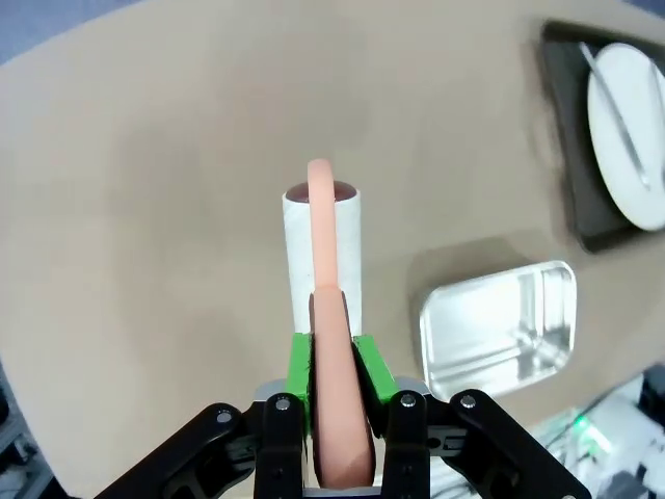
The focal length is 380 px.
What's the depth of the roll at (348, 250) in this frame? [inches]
7.8 in or so.
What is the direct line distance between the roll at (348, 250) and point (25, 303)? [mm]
About 398 mm.
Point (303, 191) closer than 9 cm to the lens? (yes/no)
no
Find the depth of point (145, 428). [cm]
37.4 cm.
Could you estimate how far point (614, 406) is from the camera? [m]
Depth: 0.593 m.
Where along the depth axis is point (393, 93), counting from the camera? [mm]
Around 355 mm.
